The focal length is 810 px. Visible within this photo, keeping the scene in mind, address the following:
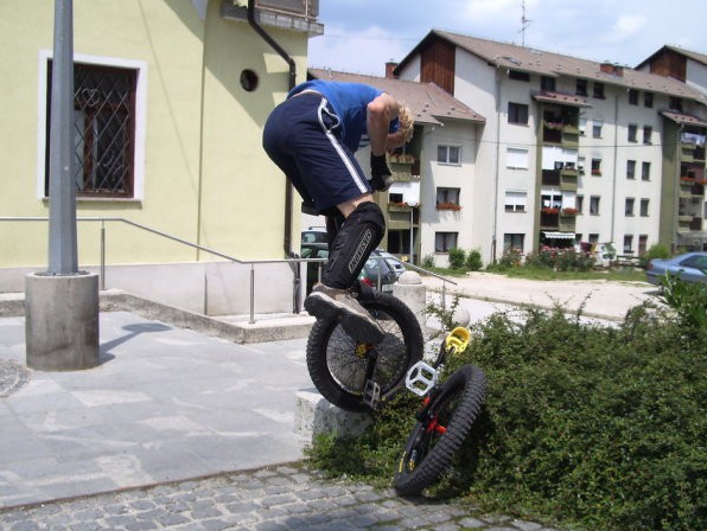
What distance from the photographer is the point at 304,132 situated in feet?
13.2

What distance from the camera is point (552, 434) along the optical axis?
423 cm

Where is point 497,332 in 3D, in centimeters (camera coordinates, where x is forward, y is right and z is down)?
(524, 93, 43)

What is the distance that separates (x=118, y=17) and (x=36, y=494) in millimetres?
9950

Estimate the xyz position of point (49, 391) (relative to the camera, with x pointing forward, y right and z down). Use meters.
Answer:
(6.59, -2.46, 1.02)

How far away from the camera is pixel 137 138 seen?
12.8m

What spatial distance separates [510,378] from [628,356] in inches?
29.5

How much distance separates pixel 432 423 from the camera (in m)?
4.45

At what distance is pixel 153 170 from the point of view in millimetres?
13059

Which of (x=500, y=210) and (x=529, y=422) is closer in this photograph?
(x=529, y=422)

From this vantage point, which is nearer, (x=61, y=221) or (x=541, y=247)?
(x=61, y=221)

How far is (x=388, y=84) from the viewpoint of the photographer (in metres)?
45.9

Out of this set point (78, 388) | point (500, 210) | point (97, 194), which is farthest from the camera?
point (500, 210)

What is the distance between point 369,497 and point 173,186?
9689mm

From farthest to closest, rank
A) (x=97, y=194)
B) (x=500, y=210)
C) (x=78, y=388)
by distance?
1. (x=500, y=210)
2. (x=97, y=194)
3. (x=78, y=388)

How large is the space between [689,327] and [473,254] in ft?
134

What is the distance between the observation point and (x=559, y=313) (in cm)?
566

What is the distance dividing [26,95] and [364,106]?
30.0 feet

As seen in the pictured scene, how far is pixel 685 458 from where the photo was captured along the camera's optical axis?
3698 millimetres

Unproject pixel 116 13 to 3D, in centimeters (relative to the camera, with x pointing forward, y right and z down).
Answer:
(1261, -365, -388)

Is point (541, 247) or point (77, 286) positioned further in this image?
point (541, 247)

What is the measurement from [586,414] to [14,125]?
10204 mm

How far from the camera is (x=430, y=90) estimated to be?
48.2m
